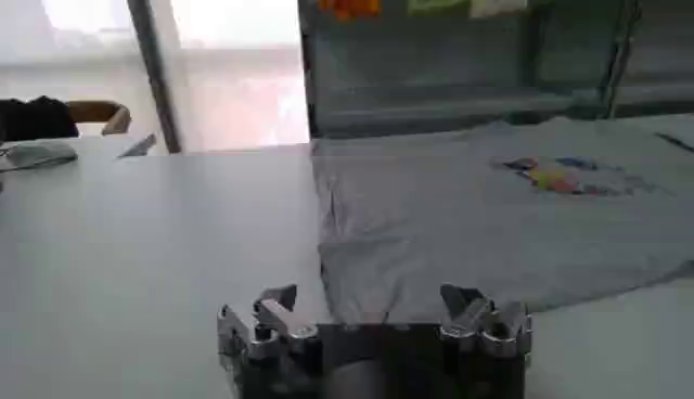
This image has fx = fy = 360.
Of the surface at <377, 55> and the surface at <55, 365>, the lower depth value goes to the surface at <55, 365>.
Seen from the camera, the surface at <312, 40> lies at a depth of 142 cm.
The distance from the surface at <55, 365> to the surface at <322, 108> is 111 cm.
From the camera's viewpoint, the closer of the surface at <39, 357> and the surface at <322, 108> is the surface at <39, 357>.
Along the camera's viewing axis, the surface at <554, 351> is 23 cm out.
